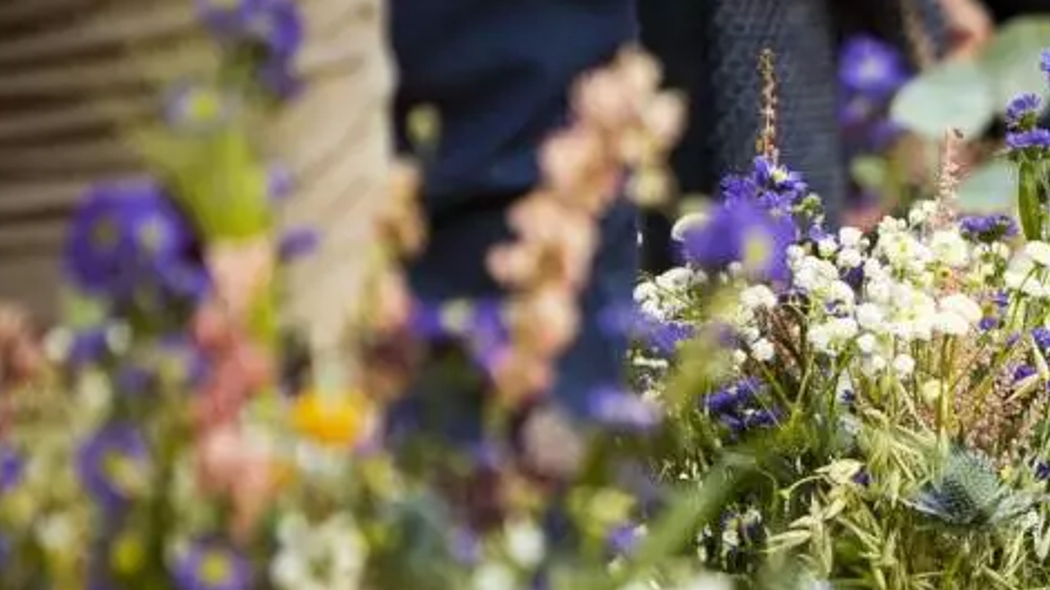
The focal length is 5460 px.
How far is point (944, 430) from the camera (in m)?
2.282
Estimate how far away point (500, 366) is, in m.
1.936
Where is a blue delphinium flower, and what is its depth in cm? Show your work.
Location: (132, 246)
Edge pixels: (72, 217), (206, 281)
Size in pixels = √((206 − 72)² + (281 − 217)²) = 148 px
Actual size ≈ 5.2 cm
Depth = focal length × actual size ÷ size in pixels = 5460 × 5.2 ÷ 148 = 191.8 cm
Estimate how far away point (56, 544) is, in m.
1.920
